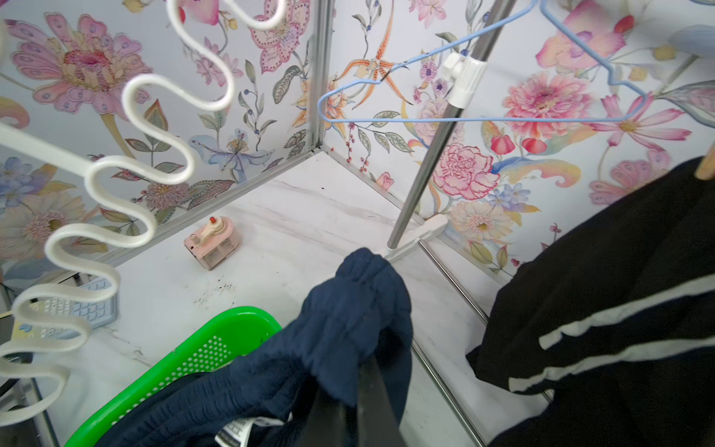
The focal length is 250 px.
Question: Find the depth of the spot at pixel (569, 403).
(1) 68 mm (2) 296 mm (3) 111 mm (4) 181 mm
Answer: 2

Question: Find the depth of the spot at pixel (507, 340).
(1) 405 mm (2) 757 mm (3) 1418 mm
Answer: 1

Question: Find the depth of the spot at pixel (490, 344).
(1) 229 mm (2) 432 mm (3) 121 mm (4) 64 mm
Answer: 2

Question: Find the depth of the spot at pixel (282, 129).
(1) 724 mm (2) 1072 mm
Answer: 1

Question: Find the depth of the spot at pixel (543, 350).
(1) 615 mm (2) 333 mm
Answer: 2

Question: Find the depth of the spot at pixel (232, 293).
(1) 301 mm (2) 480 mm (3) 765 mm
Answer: 2

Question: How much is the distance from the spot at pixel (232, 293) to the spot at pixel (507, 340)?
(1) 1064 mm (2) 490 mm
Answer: 2

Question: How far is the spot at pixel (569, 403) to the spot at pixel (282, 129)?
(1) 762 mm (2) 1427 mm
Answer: 1

